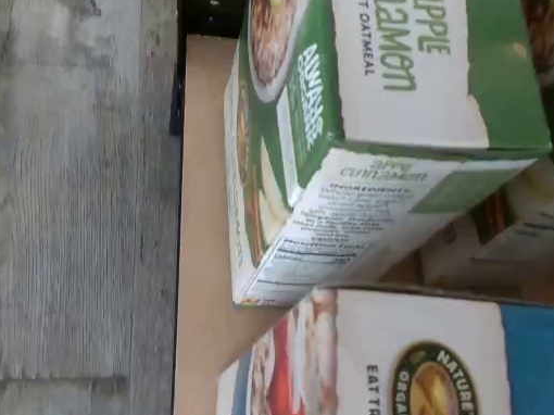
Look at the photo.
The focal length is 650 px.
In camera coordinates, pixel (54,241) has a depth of 43.2 cm.
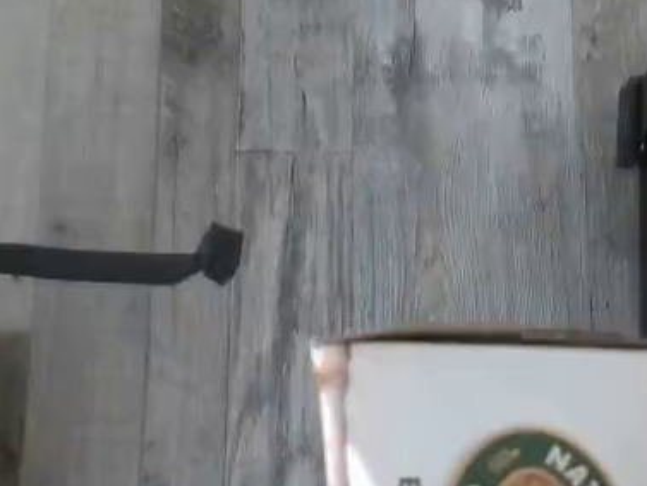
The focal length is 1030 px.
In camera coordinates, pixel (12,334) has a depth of 58.7 cm.
